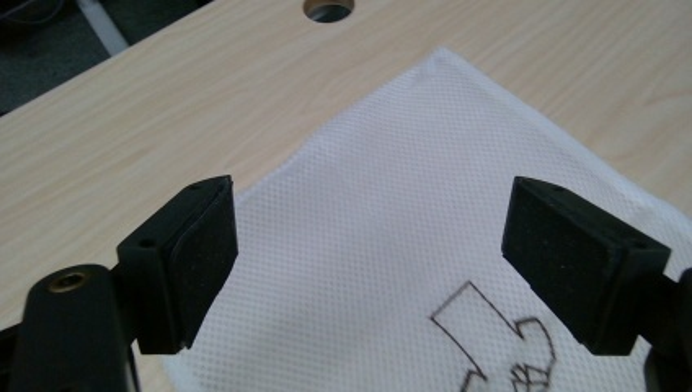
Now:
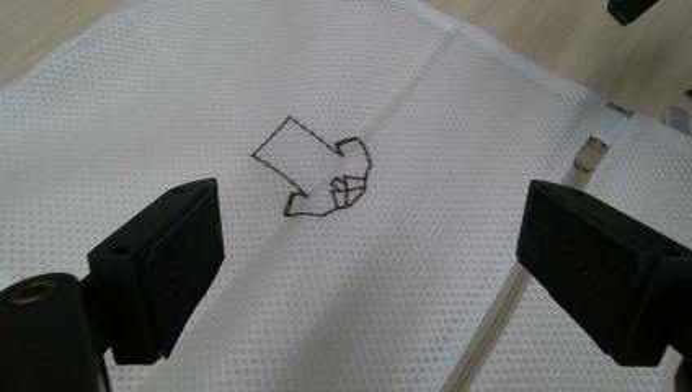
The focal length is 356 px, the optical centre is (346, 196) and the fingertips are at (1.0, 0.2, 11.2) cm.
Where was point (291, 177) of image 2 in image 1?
[470, 352]
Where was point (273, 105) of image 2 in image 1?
[453, 265]
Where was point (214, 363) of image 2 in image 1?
out of view
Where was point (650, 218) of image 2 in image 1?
out of view
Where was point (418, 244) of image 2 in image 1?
out of view
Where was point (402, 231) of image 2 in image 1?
out of view
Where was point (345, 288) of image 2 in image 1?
out of view
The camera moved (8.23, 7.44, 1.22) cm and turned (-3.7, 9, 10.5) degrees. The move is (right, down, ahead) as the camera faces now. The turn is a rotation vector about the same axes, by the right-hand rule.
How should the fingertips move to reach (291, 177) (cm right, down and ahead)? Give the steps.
Match in image 1: (470, 352)
Lens distortion: small
Corrected for the turn = (470, 352) rotated by (3.7, -9, -10.5) degrees = (430, 301)
Parallax in x = 430 - 291 = 139 px
Pixels from centre = 430 - 346 = 84 px
Depth = (focal length * move right - pixels from centre * move ahead) / parallax = (356 * 8.23 - 84 * 1.22) / 139 = (2929.88 - 102.48) / 139 = 2827.4 / 139 = 20.3 cm
Right of the camera = (x - centre x) * depth / focal length = (291 - 346) * 20.3 / 356 = -3.1 cm
Down from the camera = (y - centre y) * depth / focal length = (177 - 196) * 20.3 / 356 = -1.1 cm
Offset = (right, down, depth) - fingertips = (-3.1, -1.1, 20.3) - (1.0, 0.2, 11.2) = (-4.1, -1.3, 9.1) cm
Would closing now pinch that exact spot? no
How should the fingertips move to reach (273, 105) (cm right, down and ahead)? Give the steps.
Match in image 1: (453, 265)
Lens distortion: small
Corrected for the turn = (453, 265) rotated by (3.7, -9, -10.5) degrees = (402, 225)
Parallax in x = 402 - 273 = 129 px
Pixels from centre = 402 - 346 = 56 px
Depth = (focal length * move right - pixels from centre * move ahead) / parallax = (356 * 8.23 - 56 * 1.22) / 129 = (2929.88 - 68.32) / 129 = 2861.56 / 129 = 22.2 cm
Right of the camera = (x - centre x) * depth / focal length = (273 - 346) * 22.2 / 356 = -4.6 cm
Down from the camera = (y - centre y) * depth / focal length = (105 - 196) * 22.2 / 356 = -5.7 cm
Offset = (right, down, depth) - fingertips = (-4.6, -5.7, 22.2) - (1.0, 0.2, 11.2) = (-5.6, -5.9, 11.0) cm
Would closing now pinch that exact spot? no
